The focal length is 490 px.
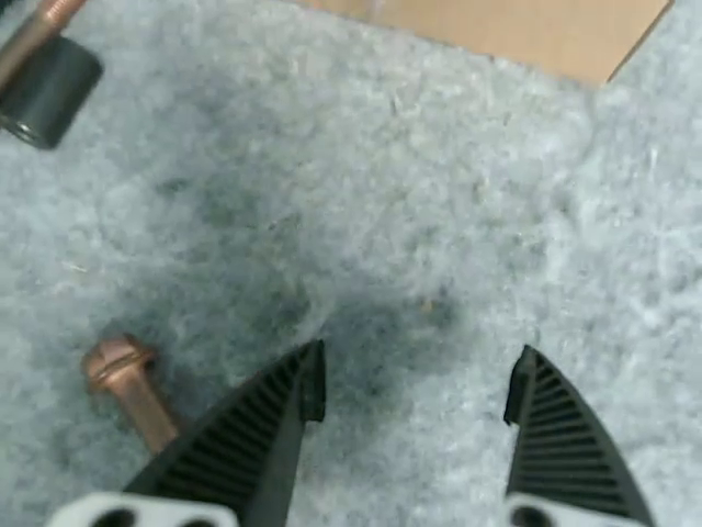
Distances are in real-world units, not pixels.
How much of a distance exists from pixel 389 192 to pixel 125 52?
0.108 metres

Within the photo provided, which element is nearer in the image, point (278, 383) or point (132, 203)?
point (278, 383)

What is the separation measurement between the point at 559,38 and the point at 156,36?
0.142 m

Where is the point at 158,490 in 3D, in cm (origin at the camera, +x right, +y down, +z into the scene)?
(-3.1, 3.5, 7.6)

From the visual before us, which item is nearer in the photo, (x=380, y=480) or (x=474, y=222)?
(x=380, y=480)

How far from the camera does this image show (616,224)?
0.167 m

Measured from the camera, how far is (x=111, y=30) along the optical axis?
0.591ft

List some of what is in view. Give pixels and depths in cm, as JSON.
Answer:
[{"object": "dark sleeve", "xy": [43, 88], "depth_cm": 15.7}, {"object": "grey carpet", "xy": [438, 198], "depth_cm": 16.6}]

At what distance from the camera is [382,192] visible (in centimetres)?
16.6

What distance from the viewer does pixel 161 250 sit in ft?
0.516

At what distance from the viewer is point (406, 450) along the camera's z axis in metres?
0.143

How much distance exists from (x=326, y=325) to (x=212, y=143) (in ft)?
0.243

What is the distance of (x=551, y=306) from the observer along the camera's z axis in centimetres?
15.7

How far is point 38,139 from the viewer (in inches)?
6.24

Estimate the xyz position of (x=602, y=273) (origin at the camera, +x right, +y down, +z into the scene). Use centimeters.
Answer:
(7.7, 0.3, 16.2)

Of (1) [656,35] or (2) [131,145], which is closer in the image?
(2) [131,145]

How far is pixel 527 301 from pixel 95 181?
5.72 inches

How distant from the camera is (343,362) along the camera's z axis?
150mm
